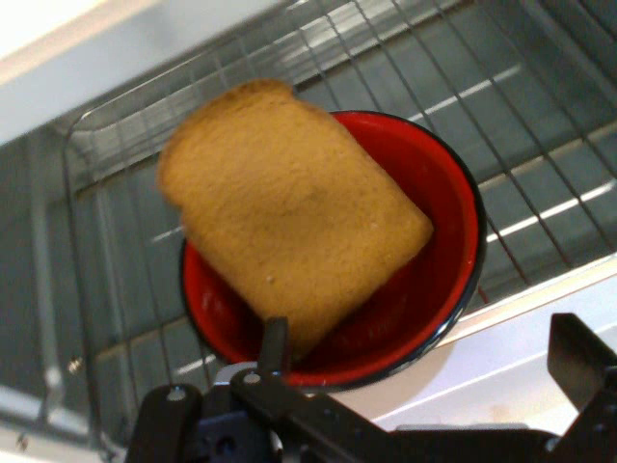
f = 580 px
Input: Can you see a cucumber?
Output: no
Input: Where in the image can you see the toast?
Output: (x=290, y=206)
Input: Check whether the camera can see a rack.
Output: yes
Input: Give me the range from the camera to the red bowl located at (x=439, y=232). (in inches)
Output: 12.1
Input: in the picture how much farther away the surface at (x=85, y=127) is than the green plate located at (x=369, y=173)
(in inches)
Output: no green plate in view
